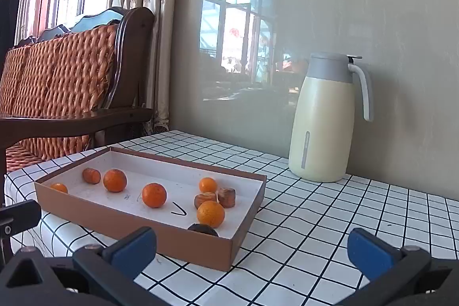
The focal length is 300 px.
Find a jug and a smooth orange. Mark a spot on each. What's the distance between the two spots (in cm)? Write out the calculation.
Jug: pixel (324, 111), depth: about 59.2 cm
Smooth orange: pixel (115, 181), depth: about 47.1 cm
Offset in the image plane: about 40.7 cm
Depth offset = 59.2 - 47.1 = 12.1 cm
Straight-line distance = sqrt(offset in the image plane^2 + depth offset^2) = sqrt(40.7^2 + 12.1^2) = 42.5 cm
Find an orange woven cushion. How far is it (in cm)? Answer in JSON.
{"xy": [16, 153], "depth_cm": 103.7}
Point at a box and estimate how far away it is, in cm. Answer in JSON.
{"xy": [91, 206], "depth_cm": 35.0}
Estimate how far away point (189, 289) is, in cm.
29.4
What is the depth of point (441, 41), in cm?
54.7
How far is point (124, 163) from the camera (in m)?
0.57
